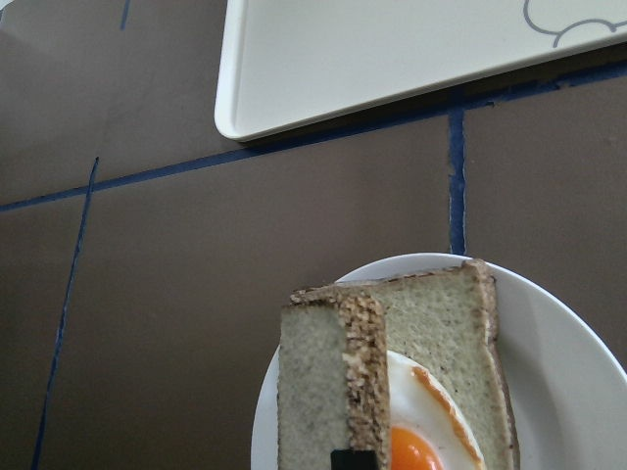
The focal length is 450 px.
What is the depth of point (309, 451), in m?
0.161
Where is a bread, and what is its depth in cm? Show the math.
Position in the image: (334, 394)
Edge pixels: (333, 297), (333, 449)
Span in pixels = 449 - 297 = 152 px
Actual span ~ 5.2 cm
Depth = focal length * actual span / span in pixels = 450 * 5.2 / 152 = 15.4 cm
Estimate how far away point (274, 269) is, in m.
0.335
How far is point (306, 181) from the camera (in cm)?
34.1
